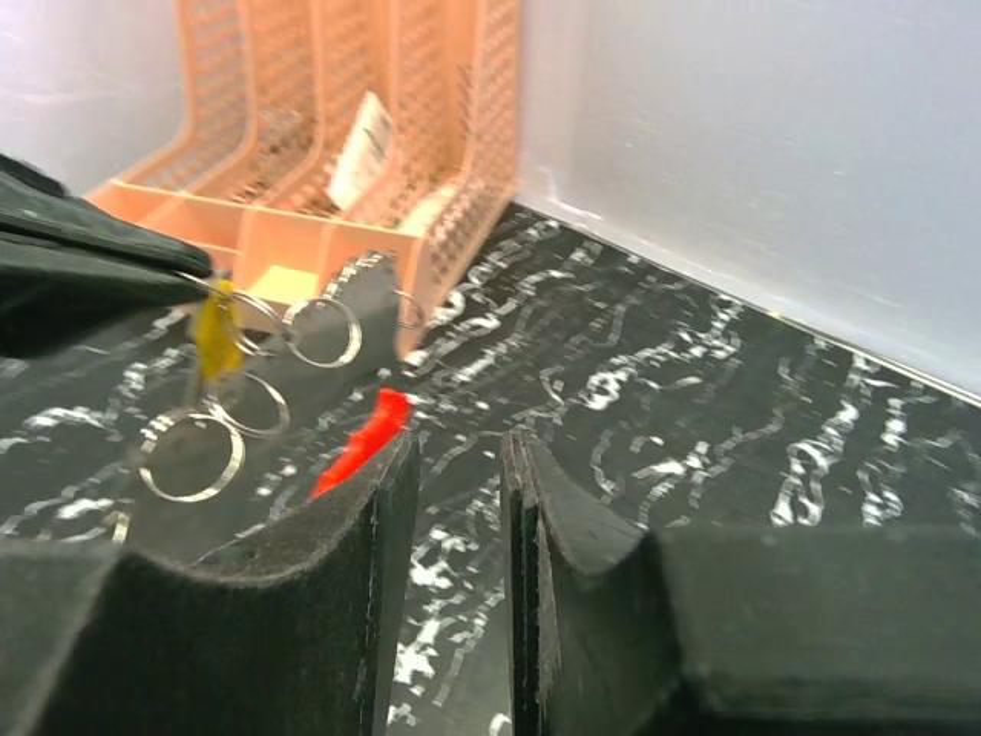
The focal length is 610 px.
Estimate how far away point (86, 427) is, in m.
0.47
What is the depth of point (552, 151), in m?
0.67
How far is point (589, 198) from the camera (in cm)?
66.2
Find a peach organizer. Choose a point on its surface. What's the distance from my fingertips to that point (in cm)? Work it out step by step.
Where the fingertips would meet: at (458, 441), depth ≈ 14.9 cm
Peach organizer: at (281, 72), depth ≈ 63.6 cm
Forward = object depth − fingertip depth = 63.6 − 14.9 = 48.7 cm
Right of the fingertips ≈ -21.6 cm
Down from the fingertips ≈ -33.7 cm
Straight-line distance = √(forward² + right² + down²) = √(48.7² + (-21.6)² + (-33.7)²) = 63.0 cm
